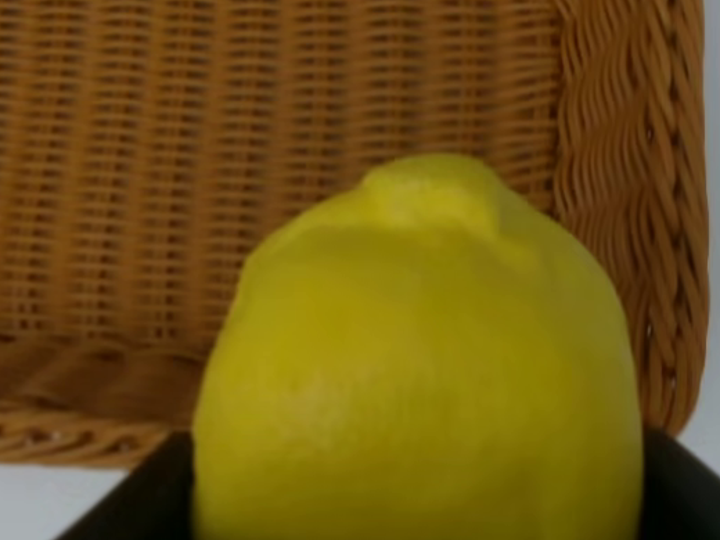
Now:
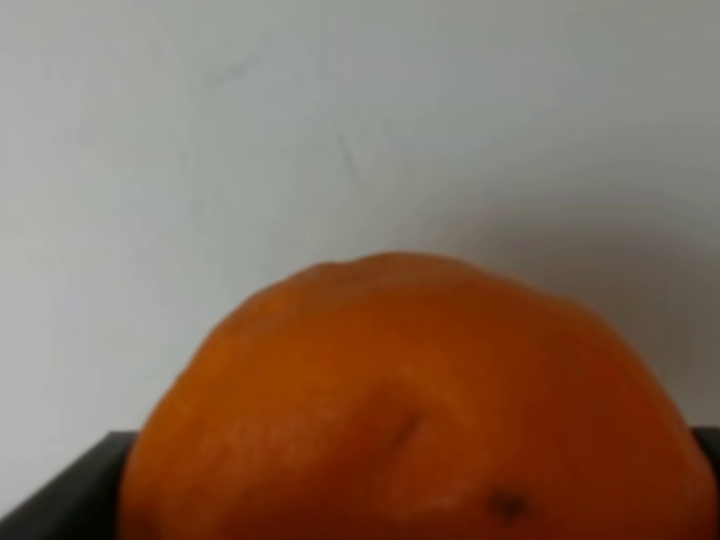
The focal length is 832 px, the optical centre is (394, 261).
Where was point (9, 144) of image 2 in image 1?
out of view
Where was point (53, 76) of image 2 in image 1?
out of view
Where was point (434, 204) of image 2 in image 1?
out of view
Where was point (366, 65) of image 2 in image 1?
out of view
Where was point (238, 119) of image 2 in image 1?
out of view
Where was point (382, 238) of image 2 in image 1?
out of view
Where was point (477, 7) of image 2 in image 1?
out of view
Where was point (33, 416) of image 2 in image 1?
out of view
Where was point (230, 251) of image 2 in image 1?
out of view
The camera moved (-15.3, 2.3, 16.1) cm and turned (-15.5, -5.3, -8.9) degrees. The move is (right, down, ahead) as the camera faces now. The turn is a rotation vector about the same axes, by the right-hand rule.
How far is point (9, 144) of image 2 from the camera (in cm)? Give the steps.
Same point in image 1: out of view, so can't triangulate
Estimated depth: about 17.4 cm
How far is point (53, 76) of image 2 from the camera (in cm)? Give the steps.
Same point in image 1: out of view, so can't triangulate
Estimated depth: about 17.1 cm
